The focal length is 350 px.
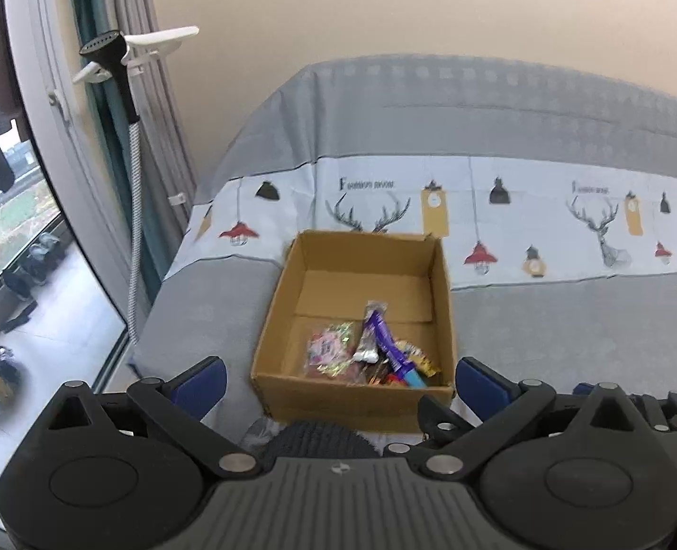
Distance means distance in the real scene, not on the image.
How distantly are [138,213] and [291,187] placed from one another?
0.428m

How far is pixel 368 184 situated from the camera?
2.613 feet

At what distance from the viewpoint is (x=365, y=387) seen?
0.447 meters

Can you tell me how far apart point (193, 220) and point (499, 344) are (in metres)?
0.741

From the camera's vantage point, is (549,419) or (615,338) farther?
(615,338)

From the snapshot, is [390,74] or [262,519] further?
[390,74]

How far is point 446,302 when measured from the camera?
1.829ft

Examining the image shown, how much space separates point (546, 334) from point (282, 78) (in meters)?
0.981

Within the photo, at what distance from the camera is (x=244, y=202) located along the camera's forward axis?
75.7 cm

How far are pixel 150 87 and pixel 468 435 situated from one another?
1.181 m

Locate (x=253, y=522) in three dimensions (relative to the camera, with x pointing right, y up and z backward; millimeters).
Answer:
(-13, -39, -44)

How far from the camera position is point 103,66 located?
0.588 m

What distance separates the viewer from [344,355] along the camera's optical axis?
1.900 feet

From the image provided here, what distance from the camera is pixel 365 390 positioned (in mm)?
451

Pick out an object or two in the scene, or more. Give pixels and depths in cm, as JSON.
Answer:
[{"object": "cardboard box", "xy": [356, 319], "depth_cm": 66.6}, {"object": "bed", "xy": [565, 328], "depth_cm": 61.2}]

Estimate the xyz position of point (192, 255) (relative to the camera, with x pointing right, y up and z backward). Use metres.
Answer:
(-0.281, 0.038, -0.639)

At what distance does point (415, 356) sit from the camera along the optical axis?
555 mm
